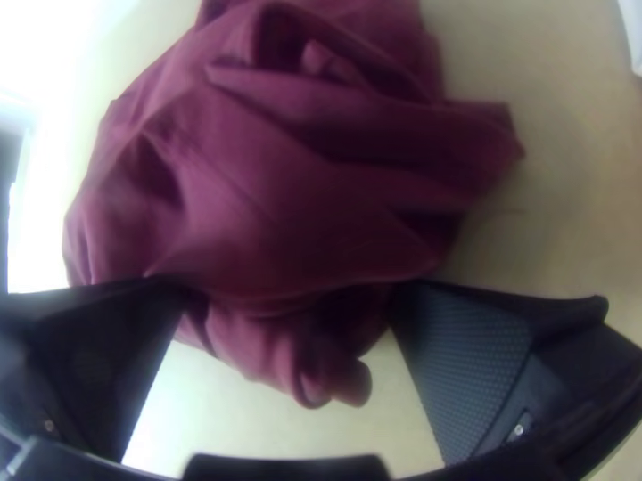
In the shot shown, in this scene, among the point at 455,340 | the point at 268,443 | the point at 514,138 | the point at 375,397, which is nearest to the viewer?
the point at 455,340

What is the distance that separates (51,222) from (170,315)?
0.371 metres

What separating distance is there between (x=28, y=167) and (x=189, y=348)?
655 millimetres

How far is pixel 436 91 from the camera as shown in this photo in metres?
0.099

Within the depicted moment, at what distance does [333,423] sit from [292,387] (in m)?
0.057

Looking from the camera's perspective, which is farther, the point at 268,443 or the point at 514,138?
the point at 268,443

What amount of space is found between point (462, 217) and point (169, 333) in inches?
4.10

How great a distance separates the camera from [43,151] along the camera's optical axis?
352 mm

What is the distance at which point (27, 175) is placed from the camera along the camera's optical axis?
16.44 inches

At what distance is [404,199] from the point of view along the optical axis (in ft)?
0.293

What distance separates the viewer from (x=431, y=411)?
0.079 meters

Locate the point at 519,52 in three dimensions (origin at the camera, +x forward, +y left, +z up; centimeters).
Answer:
(9.1, -8.8, 7.5)

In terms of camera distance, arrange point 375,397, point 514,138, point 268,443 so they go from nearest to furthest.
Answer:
point 514,138 < point 375,397 < point 268,443

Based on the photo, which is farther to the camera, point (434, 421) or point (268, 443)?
point (268, 443)

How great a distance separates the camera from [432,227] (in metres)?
0.096

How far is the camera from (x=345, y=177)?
0.086 metres

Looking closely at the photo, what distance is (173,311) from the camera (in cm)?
9.1

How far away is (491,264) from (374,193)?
0.054 meters

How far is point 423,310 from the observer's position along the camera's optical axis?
0.083 metres

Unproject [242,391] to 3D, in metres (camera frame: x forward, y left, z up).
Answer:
(0.144, 0.038, -0.081)

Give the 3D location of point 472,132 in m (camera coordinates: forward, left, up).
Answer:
(0.088, -0.051, 0.034)

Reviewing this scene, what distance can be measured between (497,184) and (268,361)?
0.311 feet

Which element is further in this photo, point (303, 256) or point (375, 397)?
point (375, 397)
